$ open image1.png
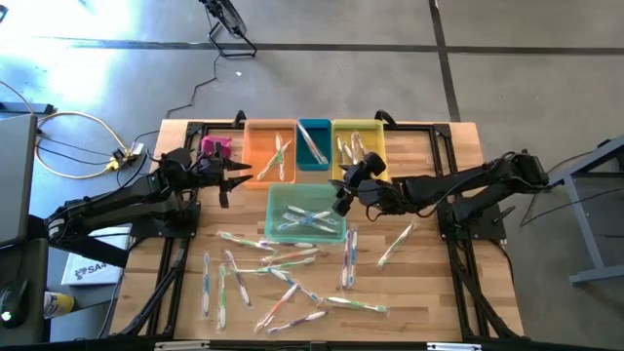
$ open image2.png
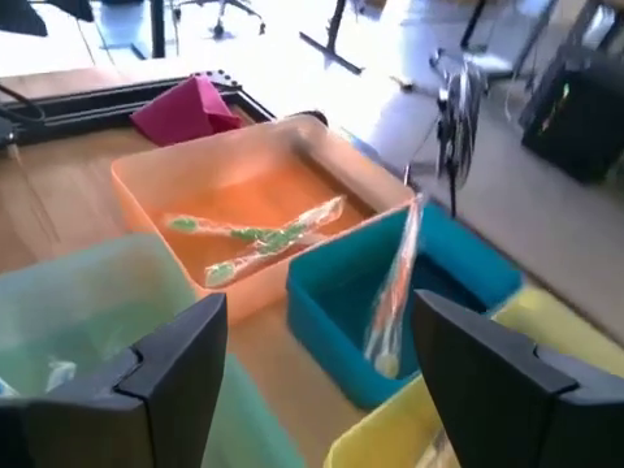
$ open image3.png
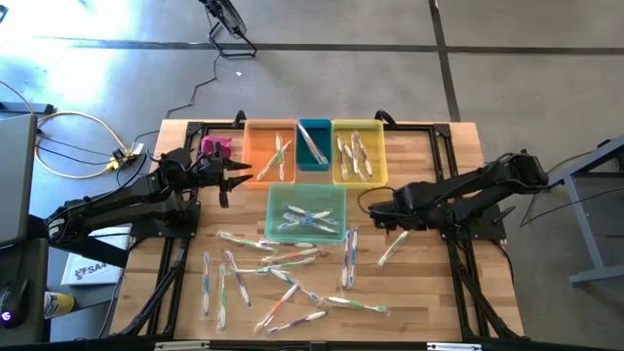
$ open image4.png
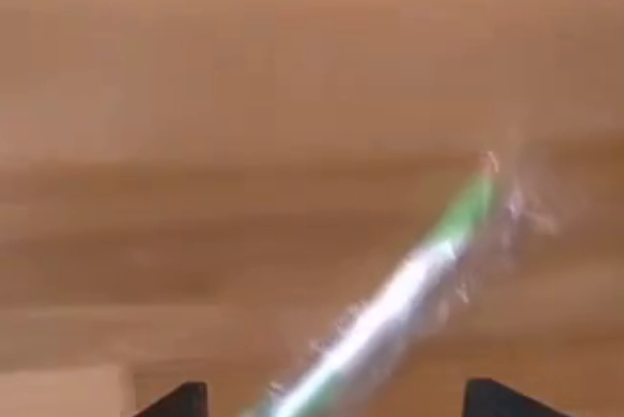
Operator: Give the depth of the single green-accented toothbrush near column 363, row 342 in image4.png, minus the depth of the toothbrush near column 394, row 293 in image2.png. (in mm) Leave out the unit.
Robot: -202
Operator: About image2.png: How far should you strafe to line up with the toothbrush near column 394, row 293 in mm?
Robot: right by 83
